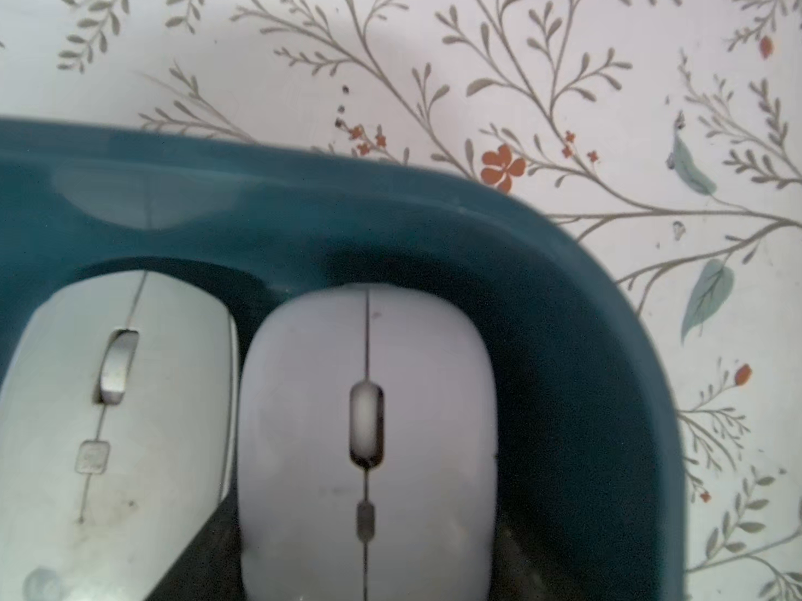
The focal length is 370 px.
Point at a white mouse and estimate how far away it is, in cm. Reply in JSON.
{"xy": [369, 439], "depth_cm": 7.6}
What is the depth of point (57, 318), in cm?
9.5
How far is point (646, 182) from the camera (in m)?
0.135
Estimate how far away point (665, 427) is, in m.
0.061
